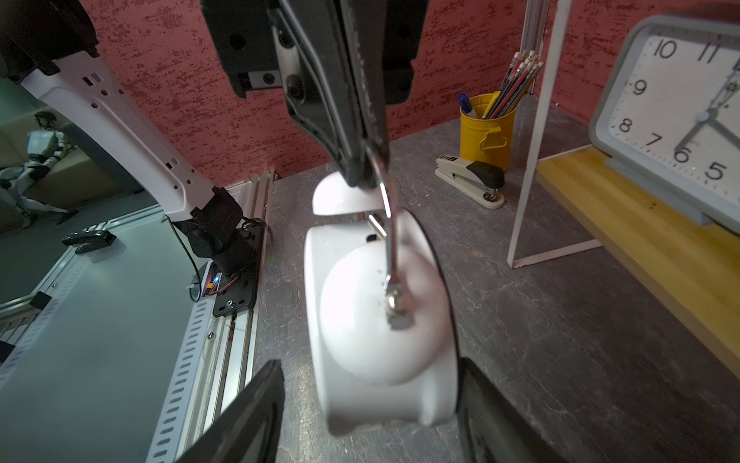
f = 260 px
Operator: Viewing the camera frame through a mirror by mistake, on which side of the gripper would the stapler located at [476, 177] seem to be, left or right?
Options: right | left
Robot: left
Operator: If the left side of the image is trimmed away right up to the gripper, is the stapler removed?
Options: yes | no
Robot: no
